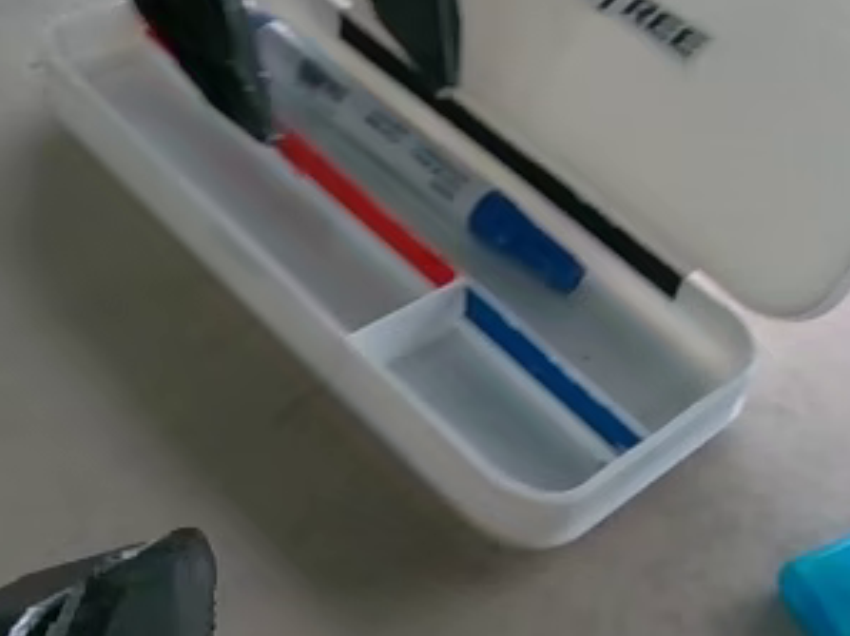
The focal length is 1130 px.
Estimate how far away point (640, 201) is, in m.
0.279
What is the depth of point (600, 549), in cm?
24.1
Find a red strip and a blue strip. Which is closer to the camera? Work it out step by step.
Red strip: pixel (292, 146), depth: about 30.1 cm
Blue strip: pixel (483, 312), depth: about 27.2 cm
Compare the depths: 27.2 < 30.1
Closer: blue strip
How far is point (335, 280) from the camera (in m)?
0.279
